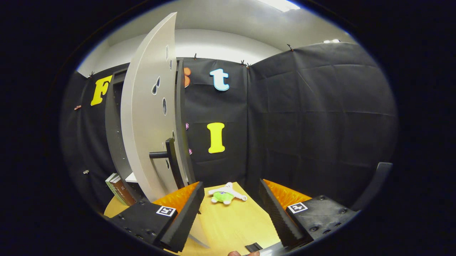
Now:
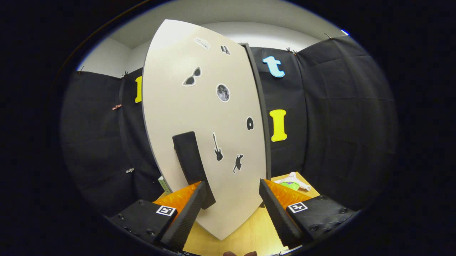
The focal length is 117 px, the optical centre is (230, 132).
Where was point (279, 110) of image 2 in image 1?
[217, 123]
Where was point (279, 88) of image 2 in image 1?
[221, 102]
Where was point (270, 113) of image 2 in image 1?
[208, 126]
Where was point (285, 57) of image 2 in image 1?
[235, 70]
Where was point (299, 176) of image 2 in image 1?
[236, 187]
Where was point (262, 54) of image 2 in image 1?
[211, 66]
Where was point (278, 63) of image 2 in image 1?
[225, 76]
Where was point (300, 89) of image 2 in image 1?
[243, 103]
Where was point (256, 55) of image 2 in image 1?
[205, 67]
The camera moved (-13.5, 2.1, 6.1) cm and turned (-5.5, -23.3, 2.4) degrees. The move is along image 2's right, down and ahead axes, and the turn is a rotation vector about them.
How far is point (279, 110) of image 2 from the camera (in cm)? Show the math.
In image 1: (217, 123)
Lens distortion: too large to triangulate
Depth by eye ≈ 100.6 cm
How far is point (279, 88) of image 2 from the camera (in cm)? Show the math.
In image 1: (221, 102)
Lens distortion: too large to triangulate
Depth by eye ≈ 96.5 cm
